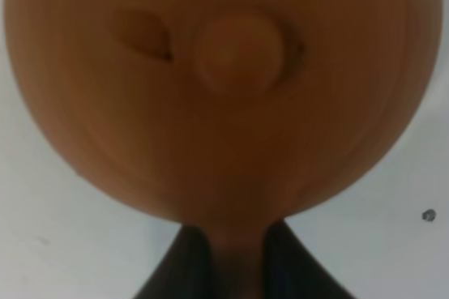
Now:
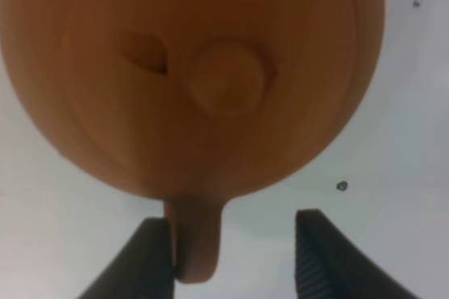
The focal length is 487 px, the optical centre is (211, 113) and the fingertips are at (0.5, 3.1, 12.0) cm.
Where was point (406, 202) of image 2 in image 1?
out of view
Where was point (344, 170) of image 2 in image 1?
[429, 197]
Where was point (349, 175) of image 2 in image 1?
[438, 203]
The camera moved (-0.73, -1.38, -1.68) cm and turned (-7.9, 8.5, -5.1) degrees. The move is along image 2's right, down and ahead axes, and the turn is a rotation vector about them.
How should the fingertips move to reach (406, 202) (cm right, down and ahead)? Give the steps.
In image 1: out of view, so can't triangulate
Depth by eye ≈ 20.7 cm
Right of the camera = (x - centre x) × depth / focal length = (406 - 211) × 20.7 / 487 = 8.3 cm
Down from the camera = (y - centre y) × depth / focal length = (202 - 113) × 20.7 / 487 = 3.8 cm
From the fingertips = (right, down, depth) - fingertips = (8.3, 3.8, 20.7) - (0.5, 3.1, 12.0) = (7.8, 0.7, 8.7) cm
Would closing now pinch that exact spot? no
